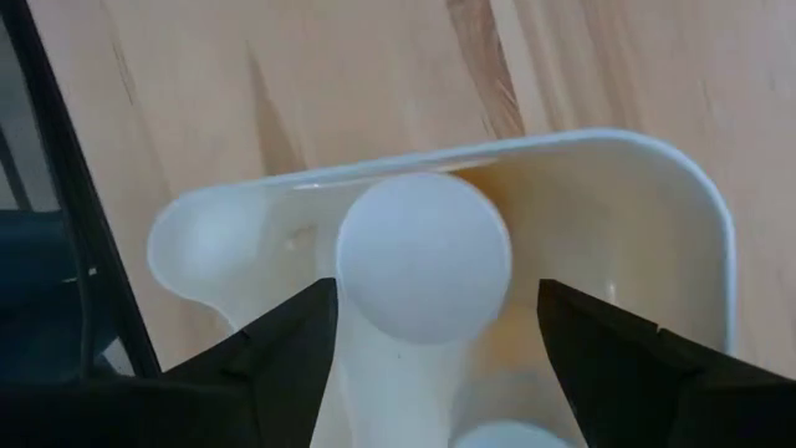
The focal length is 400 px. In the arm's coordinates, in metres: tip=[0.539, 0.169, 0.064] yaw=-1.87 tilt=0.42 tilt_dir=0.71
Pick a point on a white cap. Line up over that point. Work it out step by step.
White cap: at (424, 244)
Where the gripper would land: (442, 294)
Error right in the image ≈ -0.002 m
Error up in the image ≈ 0.016 m
Image right, in the arm's axes = (cos(yaw), sin(yaw)) = (cos(-1.87), sin(-1.87)) = (-0.295, -0.956)
Image up, in the arm's axes = (-sin(yaw), cos(yaw)) = (0.956, -0.295)
Move = error right · image right + error up · image up = -0.002 · (-0.295, -0.956) + 0.016 · (0.956, -0.295) = (0.016, -0.003) m
Goal = tip + move = (0.539, 0.169) + (0.016, -0.003) = (0.555, 0.166) m
Distance to move = √(0.016² + (-0.003)²) = 0.016 m
Lined up already (within 0.02 m)? 0.016 < 0.02, so yes
